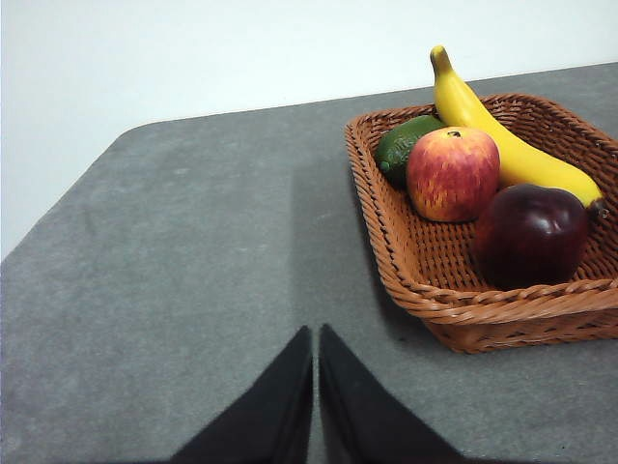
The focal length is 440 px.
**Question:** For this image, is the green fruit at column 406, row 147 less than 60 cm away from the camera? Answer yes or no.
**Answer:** Yes.

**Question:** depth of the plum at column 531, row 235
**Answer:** From where the picture was taken, the plum at column 531, row 235 is about 24.5 cm away.

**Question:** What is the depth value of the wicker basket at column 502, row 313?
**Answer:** By my estimate, the wicker basket at column 502, row 313 is 20.1 cm from the camera.

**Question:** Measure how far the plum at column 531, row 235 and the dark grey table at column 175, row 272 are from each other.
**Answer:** A straight line from the plum at column 531, row 235 to the dark grey table at column 175, row 272 would be 25.9 cm long.

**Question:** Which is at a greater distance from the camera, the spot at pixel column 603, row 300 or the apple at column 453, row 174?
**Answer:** Comparing the spot at pixel column 603, row 300 with the apple at column 453, row 174, the object at greater depth is the apple at column 453, row 174.

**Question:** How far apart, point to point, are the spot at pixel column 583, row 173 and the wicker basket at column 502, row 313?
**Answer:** The spot at pixel column 583, row 173 and the wicker basket at column 502, row 313 sit about 17.4 cm from each other.

